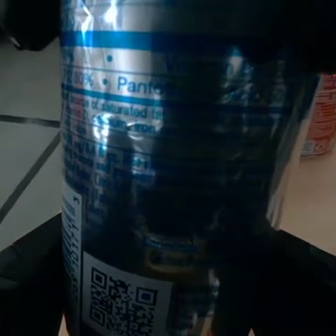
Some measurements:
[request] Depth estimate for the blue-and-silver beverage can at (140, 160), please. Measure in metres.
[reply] roughly 0.057 m
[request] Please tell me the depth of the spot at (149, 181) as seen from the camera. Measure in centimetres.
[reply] roughly 5.8 cm
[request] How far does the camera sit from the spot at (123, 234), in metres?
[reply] roughly 0.061 m
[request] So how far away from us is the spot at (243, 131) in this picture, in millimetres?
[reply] roughly 58 mm
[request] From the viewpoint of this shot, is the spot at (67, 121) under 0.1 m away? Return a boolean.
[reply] true
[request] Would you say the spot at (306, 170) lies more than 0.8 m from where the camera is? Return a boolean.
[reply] false
